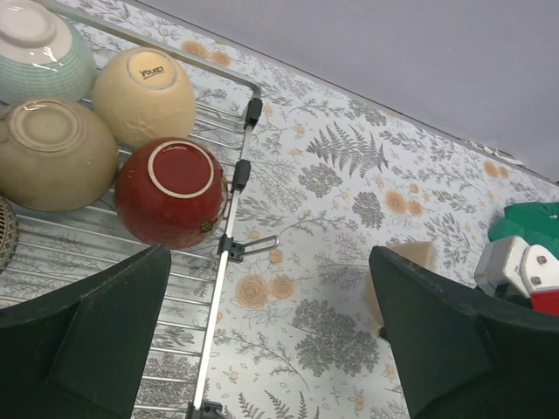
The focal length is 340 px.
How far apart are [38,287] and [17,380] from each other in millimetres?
322

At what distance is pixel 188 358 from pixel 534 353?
1.155ft

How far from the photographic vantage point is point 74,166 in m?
0.29

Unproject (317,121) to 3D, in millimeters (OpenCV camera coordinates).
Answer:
(72, -145, 546)

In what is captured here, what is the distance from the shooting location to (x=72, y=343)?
3.08 inches

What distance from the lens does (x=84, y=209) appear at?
1.205 ft

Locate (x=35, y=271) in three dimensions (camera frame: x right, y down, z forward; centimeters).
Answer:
(-23.2, 5.7, 33.1)

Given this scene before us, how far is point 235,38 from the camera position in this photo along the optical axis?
1.824ft

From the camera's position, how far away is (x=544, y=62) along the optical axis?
1.756 feet

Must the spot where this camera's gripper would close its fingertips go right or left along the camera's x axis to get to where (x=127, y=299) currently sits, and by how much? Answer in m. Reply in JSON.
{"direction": "left", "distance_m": 0.045}

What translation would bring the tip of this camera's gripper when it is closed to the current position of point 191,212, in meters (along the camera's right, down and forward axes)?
(-0.072, -0.018, 0.161)

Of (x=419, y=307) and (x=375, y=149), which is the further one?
(x=375, y=149)

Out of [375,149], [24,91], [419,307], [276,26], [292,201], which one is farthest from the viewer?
[375,149]

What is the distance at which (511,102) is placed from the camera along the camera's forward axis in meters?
0.61

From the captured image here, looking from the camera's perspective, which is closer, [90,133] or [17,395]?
[17,395]

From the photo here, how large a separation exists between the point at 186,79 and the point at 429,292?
0.34 meters

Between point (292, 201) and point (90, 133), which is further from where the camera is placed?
point (292, 201)

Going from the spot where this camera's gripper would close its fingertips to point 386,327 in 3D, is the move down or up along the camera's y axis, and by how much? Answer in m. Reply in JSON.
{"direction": "down", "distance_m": 0.026}

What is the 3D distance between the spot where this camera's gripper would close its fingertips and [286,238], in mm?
302

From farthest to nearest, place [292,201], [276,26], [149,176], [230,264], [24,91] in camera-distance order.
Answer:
[276,26] → [292,201] → [230,264] → [24,91] → [149,176]

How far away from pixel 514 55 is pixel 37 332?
684 millimetres

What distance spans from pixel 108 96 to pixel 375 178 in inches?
15.65

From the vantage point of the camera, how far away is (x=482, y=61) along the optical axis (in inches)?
21.48

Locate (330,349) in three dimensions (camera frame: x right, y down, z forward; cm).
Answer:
(7.2, 16.9, 42.1)

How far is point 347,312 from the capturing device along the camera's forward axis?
1.467ft

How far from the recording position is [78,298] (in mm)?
86

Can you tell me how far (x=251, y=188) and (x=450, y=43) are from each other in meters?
0.39
